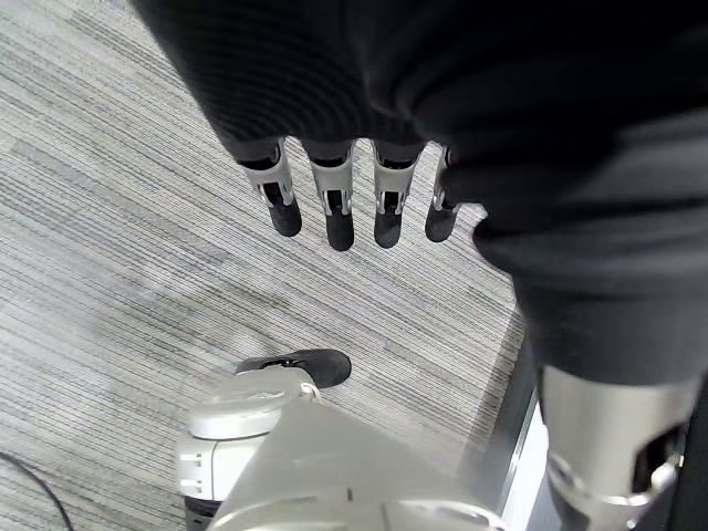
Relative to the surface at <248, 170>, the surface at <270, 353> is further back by 40 cm.
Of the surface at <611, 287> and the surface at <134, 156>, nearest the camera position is the surface at <611, 287>.
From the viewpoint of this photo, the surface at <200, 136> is 52 cm away.
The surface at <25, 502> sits 44 cm from the camera.
